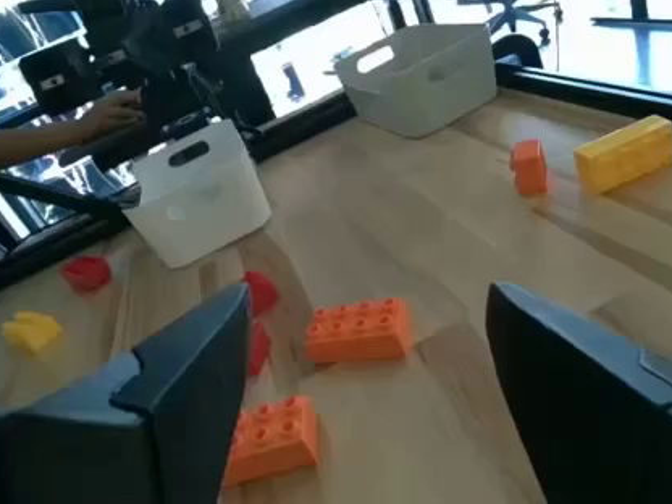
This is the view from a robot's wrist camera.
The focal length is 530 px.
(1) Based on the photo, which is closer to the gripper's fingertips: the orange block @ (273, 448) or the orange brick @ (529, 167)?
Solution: The orange block.
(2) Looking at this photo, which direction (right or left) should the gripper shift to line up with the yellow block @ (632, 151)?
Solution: Right.
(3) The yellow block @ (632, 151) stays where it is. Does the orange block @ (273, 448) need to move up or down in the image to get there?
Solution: Up.
